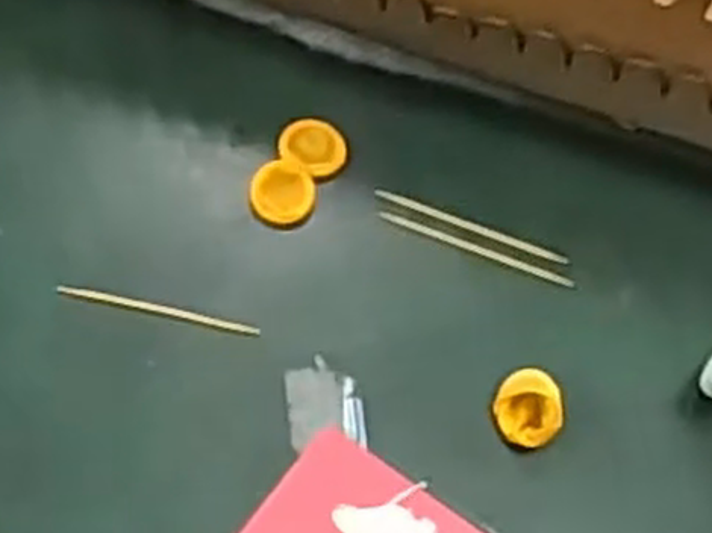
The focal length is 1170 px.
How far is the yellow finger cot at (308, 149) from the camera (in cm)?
37.1
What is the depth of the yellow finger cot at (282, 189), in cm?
36.4
